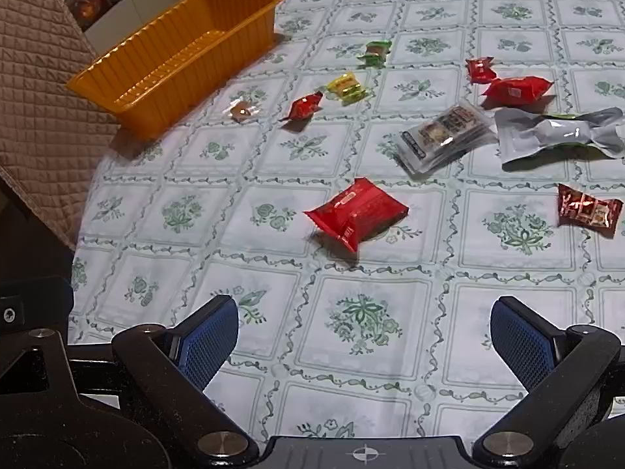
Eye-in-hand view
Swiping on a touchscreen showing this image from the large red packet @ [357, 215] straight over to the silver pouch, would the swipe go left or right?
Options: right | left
right
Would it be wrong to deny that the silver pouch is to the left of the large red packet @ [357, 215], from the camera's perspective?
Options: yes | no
no
